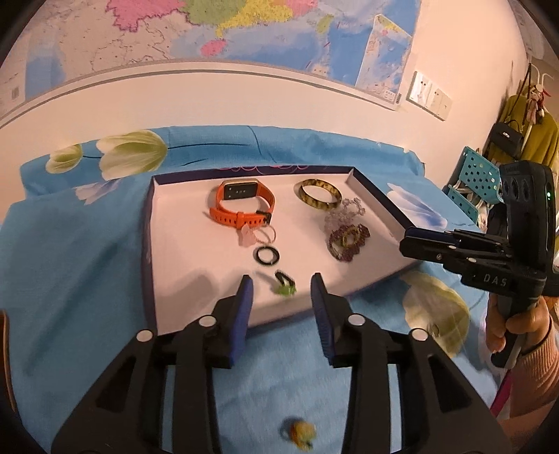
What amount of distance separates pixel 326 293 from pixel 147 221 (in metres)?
0.163

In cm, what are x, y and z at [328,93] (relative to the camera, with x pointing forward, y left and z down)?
(34.4, -8.9, -25.0)

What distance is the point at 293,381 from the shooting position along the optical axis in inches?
4.80

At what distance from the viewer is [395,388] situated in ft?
0.395

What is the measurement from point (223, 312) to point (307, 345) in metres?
0.092

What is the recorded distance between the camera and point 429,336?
0.060 meters

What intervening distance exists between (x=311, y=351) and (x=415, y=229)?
0.153 m

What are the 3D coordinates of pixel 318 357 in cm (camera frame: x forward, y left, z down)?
(13.8, -2.8, 9.9)

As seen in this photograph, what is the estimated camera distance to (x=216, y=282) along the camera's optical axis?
167 mm

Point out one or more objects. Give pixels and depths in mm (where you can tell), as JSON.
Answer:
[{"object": "clear bead bracelet", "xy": [344, 213]}, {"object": "white tray", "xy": [182, 244], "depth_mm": 185}, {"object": "tortoiseshell bangle", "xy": [320, 195]}, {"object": "teal rack", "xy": [479, 178]}, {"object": "orange watch", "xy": [241, 206]}, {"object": "yellow-stone ring", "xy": [299, 431]}]

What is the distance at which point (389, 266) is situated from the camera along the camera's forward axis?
22.2 cm

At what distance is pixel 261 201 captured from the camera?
25.5 centimetres

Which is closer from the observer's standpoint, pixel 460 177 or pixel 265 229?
pixel 265 229

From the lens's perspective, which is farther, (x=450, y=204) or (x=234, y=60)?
(x=450, y=204)

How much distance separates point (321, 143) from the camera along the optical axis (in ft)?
1.288

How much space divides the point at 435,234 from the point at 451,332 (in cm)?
12.2

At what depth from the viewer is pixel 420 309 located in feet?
0.604

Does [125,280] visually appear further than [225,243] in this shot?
No
